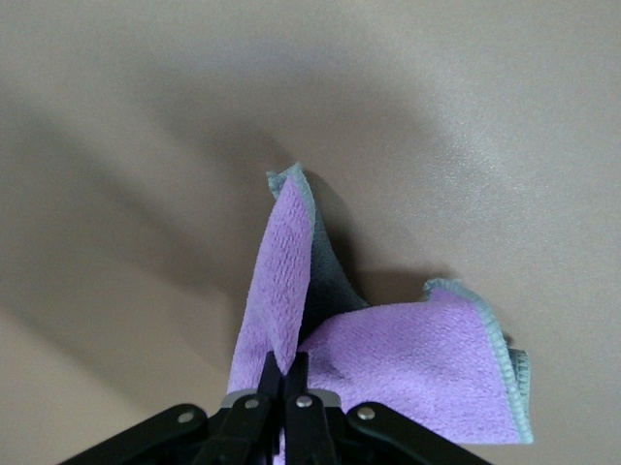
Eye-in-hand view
viewer distance to the surface at (86, 169) (centimetres): 19.6
measured depth of the surface at (583, 307) (centimetres): 17.6
the surface at (595, 396) z-depth (centimetres): 18.7
which farther the surface at (293, 325) or the surface at (228, 190): surface at (228, 190)
lens-to-surface at (40, 100) distance (centimetres): 18.9
